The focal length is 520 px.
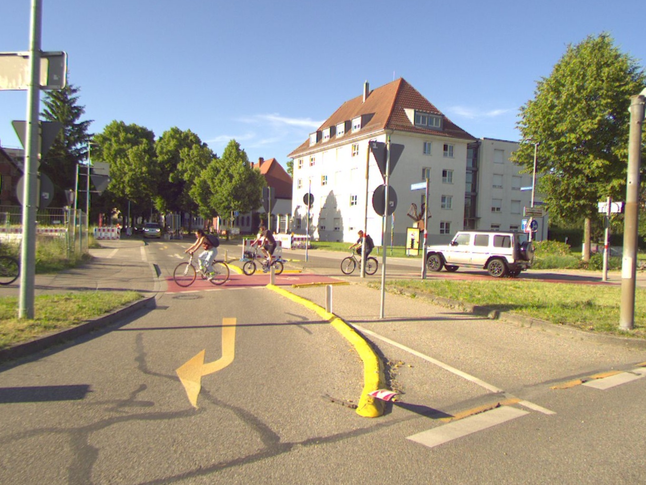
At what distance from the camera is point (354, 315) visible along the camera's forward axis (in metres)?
9.86

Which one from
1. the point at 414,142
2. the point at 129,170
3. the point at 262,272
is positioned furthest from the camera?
the point at 129,170

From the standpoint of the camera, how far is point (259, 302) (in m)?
11.5

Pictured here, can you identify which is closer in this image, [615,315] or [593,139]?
[615,315]

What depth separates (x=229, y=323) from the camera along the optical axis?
344 inches

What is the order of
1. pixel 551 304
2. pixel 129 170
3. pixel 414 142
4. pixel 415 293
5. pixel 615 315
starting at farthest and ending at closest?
pixel 129 170 > pixel 414 142 > pixel 415 293 > pixel 551 304 > pixel 615 315

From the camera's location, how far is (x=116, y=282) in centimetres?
1413

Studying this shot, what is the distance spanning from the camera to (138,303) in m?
10.3

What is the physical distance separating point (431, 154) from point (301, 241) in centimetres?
1801

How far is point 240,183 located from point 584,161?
3707 cm

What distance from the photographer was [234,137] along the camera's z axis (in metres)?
59.8

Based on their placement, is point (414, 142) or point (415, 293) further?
point (414, 142)

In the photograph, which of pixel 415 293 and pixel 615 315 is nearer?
pixel 615 315

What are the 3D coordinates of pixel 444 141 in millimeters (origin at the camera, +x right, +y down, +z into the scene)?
(12875, -10364, 56784)

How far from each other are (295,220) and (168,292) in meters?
60.9

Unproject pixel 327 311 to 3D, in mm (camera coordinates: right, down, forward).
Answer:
(67, 1253, 9948)

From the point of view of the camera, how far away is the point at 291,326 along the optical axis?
860 centimetres

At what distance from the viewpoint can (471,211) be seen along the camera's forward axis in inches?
2345

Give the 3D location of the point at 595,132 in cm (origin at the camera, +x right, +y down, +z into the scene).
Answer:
(1371, -532, 2743)

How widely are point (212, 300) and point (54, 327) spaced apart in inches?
182

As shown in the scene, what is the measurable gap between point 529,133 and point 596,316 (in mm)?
23282

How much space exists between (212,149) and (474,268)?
57658 mm

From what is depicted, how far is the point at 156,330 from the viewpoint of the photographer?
809 centimetres
